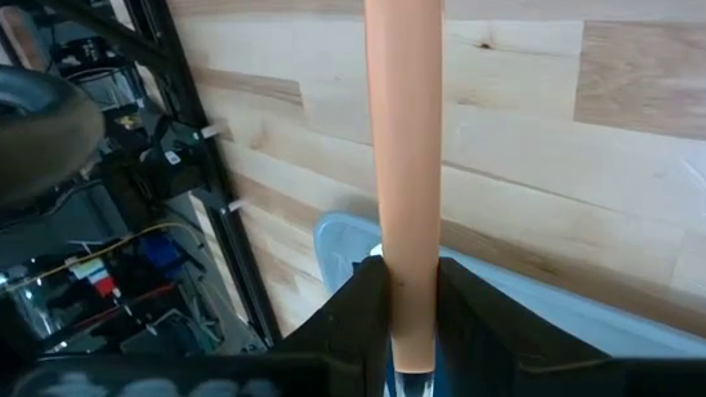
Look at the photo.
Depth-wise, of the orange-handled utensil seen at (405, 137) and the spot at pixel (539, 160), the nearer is the orange-handled utensil seen at (405, 137).
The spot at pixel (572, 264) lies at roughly 24 centimetres from the camera.
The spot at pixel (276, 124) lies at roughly 42 centimetres from the camera.
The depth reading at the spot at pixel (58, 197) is 47 centimetres.
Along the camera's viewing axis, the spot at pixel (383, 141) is 8 centimetres out.
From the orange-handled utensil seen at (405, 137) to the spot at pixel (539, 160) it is 17 centimetres.
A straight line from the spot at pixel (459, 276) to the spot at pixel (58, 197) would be 51 centimetres long.
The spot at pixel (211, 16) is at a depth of 41 centimetres.
